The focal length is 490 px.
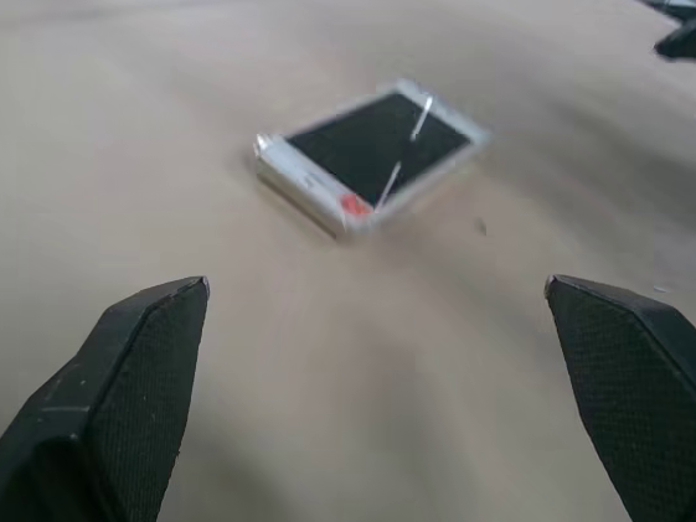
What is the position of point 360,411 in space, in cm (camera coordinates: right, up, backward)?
(0.3, -4.2, -13.5)

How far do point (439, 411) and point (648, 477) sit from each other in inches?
2.89

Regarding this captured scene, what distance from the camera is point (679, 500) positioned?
63 millimetres

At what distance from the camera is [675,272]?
231 millimetres

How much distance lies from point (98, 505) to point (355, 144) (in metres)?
0.19

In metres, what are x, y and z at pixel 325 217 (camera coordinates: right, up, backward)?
(-0.009, 0.017, -0.194)

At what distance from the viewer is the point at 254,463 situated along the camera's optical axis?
0.11 metres

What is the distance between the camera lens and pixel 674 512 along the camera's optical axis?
6.4 centimetres

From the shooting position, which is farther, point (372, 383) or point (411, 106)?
point (411, 106)

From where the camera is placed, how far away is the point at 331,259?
0.18 m

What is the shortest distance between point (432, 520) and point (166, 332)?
0.255 feet

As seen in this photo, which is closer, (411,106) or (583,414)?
(583,414)

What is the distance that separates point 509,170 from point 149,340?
230 mm

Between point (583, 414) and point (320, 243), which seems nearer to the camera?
point (583, 414)

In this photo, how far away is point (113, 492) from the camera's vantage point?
59 mm

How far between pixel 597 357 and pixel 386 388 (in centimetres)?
7.0

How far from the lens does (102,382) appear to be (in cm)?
6.0

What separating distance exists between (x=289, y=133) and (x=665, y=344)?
17.9cm

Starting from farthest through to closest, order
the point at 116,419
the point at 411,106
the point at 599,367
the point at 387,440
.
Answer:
the point at 411,106 → the point at 387,440 → the point at 599,367 → the point at 116,419

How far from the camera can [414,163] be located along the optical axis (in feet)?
0.75

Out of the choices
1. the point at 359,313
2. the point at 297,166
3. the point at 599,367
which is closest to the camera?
the point at 599,367

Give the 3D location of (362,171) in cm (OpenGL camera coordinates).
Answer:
(0.6, 3.9, -21.3)

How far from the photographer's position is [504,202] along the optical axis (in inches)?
9.40
